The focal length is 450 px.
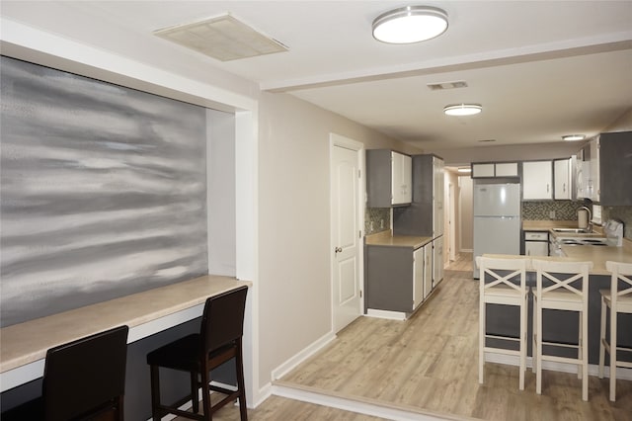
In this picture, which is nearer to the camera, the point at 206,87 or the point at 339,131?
the point at 206,87

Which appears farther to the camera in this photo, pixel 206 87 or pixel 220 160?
pixel 220 160

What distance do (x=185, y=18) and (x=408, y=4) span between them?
1077 mm

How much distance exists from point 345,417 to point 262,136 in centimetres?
216

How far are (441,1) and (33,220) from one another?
226 centimetres

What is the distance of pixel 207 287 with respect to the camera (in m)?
3.11

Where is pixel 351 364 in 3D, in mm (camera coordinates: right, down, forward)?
(317, 1391, 4055)

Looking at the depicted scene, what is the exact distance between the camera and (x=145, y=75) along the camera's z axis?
96.2 inches

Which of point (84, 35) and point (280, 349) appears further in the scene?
point (280, 349)

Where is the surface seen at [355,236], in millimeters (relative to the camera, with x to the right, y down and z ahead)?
(468, 314, 5371)

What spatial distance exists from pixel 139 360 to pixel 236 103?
1856mm

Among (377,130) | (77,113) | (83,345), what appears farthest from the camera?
(377,130)

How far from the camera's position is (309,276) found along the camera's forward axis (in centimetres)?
421

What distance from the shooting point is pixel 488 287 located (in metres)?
3.55

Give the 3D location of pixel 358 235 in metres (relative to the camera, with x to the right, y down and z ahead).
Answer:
(0.53, 0.31, 5.47)

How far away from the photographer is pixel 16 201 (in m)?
2.21

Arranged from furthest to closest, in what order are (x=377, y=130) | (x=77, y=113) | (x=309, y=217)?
(x=377, y=130), (x=309, y=217), (x=77, y=113)

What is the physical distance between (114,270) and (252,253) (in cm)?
98

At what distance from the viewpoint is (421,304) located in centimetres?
606

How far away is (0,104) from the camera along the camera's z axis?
2.13 metres

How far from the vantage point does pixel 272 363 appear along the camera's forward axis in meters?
3.64

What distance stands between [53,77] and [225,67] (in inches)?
41.4

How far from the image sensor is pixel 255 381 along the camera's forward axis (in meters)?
3.39
